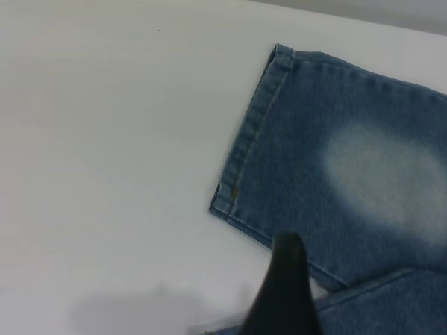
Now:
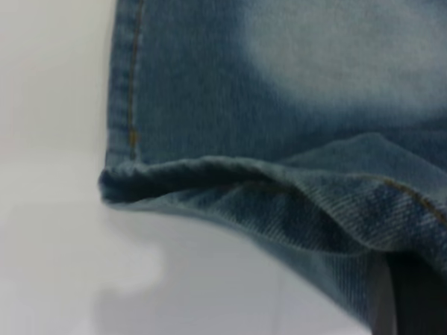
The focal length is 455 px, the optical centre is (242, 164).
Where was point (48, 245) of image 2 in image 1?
[155, 245]
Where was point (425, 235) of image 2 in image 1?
moved
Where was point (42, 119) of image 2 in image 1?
[179, 164]
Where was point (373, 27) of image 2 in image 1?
[412, 176]
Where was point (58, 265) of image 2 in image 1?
[156, 262]
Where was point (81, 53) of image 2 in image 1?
[217, 131]
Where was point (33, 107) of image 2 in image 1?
[176, 155]
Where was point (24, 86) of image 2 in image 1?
[175, 140]
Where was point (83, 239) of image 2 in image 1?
[178, 250]
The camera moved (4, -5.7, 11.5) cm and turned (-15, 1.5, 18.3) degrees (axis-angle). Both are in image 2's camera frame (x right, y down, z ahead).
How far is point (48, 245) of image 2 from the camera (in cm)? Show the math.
In image 1: (155, 245)
Lens distortion: small
With the camera's turn undone = (155, 245) rotated by (15, -1.5, -18.3) degrees = (155, 152)
Parallax in x = 155 - 48 = 107 px
Pixels from centre = 155 - 242 = -87 px
Depth = (focal length · move right - pixels from centre · move ahead) / parallax = (455 · 4 - (-87) · 11.5) / 107 = (1820 - (-1000.5)) / 107 = 2820.5 / 107 = 26.4 cm
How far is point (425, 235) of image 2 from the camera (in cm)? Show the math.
In image 1: it moved, so can't triangulate
Depth ≈ 11.5 cm
